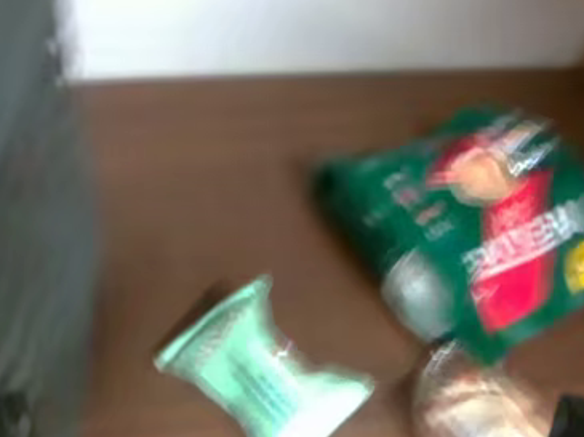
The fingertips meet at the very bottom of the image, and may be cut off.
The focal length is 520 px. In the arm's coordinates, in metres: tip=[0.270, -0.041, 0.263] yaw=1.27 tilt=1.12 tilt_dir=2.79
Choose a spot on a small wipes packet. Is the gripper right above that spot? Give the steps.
Small wipes packet: at (288, 402)
Where the gripper would land: below the picture
Error right in the picture ≈ 0.020 m
Error up in the picture ≈ 0.089 m
Picture right, in the arm's axes = (cos(yaw), sin(yaw)) = (cos(1.27), sin(1.27)) = (0.296, 0.955)
Picture up, in the arm's axes = (-sin(yaw), cos(yaw)) = (-0.955, 0.296)
Move = error right × picture right + error up × picture up = 0.020 × (0.296, 0.955) + 0.089 × (-0.955, 0.296) = (-0.079, 0.045) m
Goal = tip + move = (0.270, -0.041) + (-0.079, 0.045) = (0.191, 0.004) m
Length of the move = √((-0.079)² + 0.045²) = 0.091 m
Lined up (within 0.02 m)? 0.091 ≥ 0.02, so no
